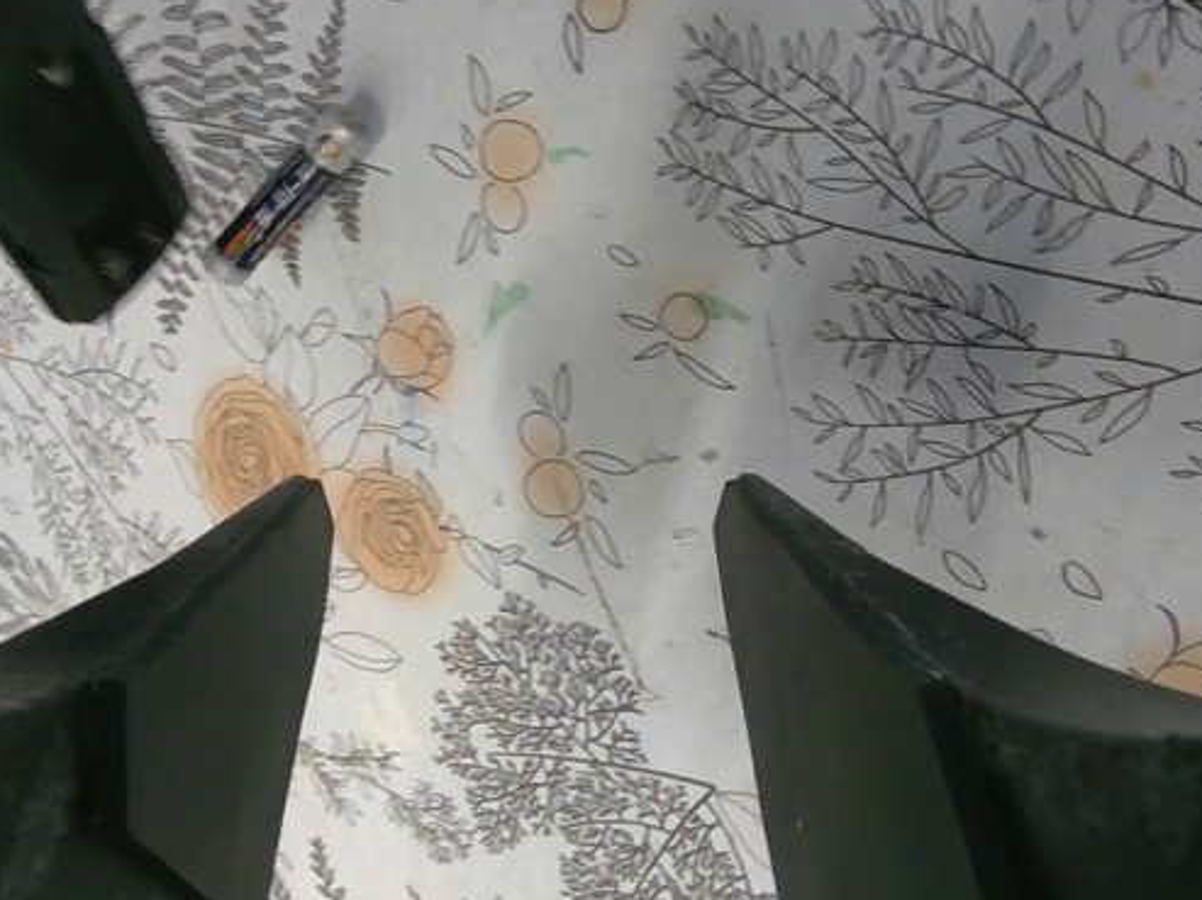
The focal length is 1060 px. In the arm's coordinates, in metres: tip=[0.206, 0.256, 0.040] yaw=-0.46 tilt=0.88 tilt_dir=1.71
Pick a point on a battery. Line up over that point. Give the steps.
Battery: pixel (320, 162)
Going straight down, the gripper lands at: (648, 442)
Error right in the image ≈ -0.071 m
Error up in the image ≈ 0.047 m
Image right, in the arm's axes = (cos(yaw), sin(yaw)) = (cos(-0.46), sin(-0.46)) = (0.896, -0.444)
Image up, in the arm's axes = (-sin(yaw), cos(yaw)) = (0.444, 0.896)
Move = error right · image right + error up · image up = -0.071 · (0.896, -0.444) + 0.047 · (0.444, 0.896) = (-0.043, 0.074) m
Target = tip + move = (0.206, 0.256) + (-0.043, 0.074) = (0.163, 0.330) m
Distance to move = √((-0.043)² + 0.074²) = 0.086 m
Lined up before moving (within 0.02 m)? 0.086 ≥ 0.02, so no
